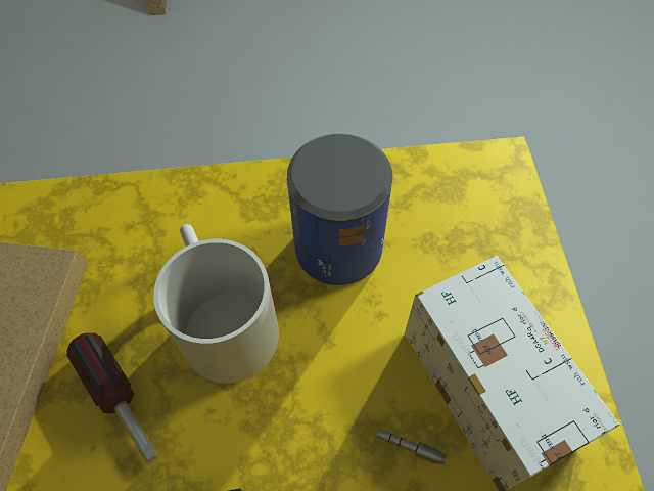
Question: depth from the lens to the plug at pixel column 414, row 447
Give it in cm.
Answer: 42.6

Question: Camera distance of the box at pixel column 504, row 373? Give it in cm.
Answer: 38.4

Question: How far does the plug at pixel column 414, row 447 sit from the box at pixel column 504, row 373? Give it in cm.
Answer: 9.0

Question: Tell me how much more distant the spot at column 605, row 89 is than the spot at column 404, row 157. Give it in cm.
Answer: 128.6

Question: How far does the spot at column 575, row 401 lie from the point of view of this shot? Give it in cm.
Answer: 37.5

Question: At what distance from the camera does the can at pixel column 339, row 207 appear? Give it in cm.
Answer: 40.5

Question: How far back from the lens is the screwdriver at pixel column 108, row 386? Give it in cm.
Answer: 43.2

